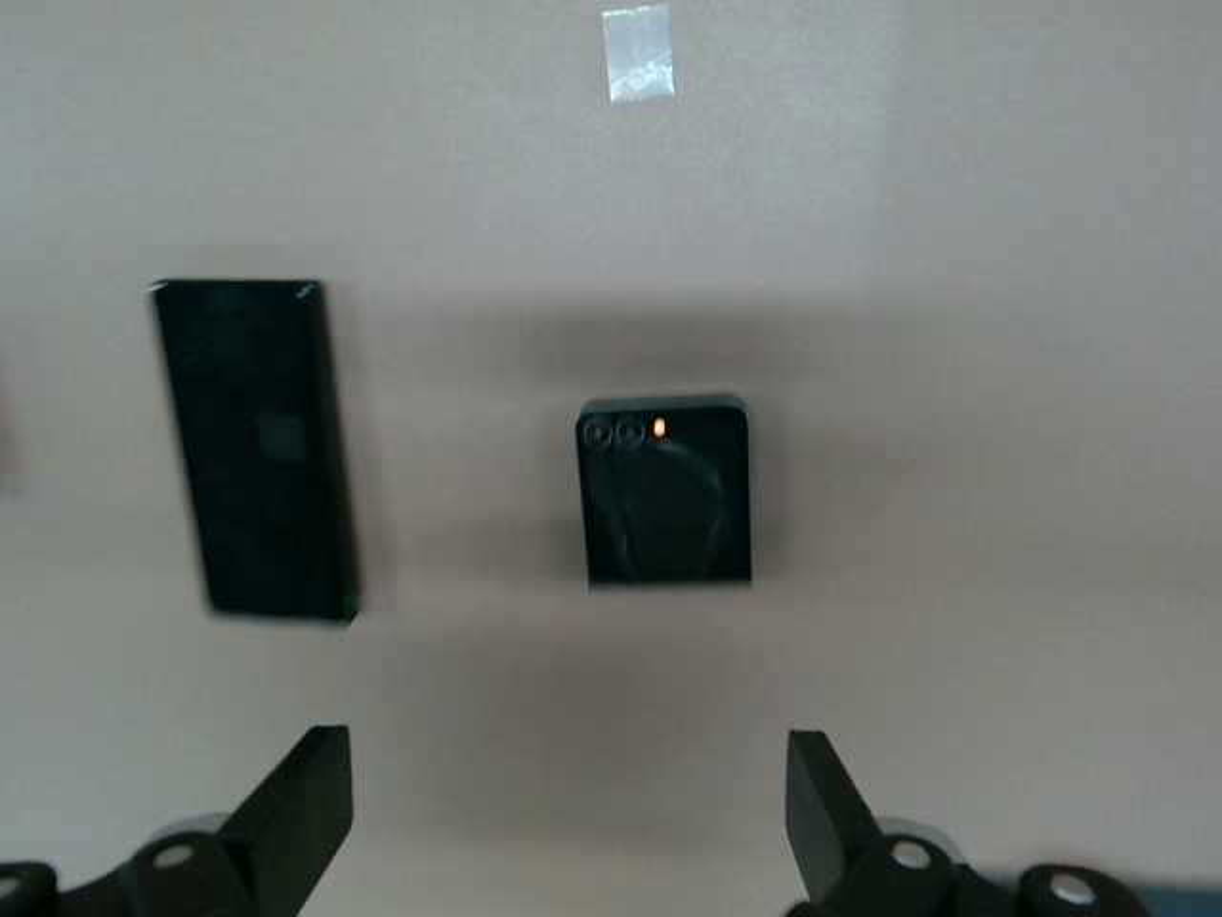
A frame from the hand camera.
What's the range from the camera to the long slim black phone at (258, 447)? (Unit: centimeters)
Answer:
32.3 cm
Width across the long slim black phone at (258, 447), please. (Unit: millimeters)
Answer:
73 mm
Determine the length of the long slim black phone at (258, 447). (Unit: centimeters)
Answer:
15.8 cm
